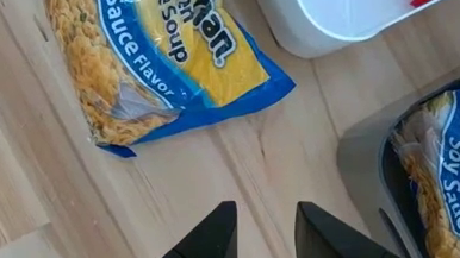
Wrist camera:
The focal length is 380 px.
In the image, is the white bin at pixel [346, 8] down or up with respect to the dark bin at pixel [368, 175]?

up

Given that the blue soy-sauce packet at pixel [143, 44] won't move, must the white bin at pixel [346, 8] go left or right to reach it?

left

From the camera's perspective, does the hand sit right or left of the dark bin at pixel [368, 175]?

left

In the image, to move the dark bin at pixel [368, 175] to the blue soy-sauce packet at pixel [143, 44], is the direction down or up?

up

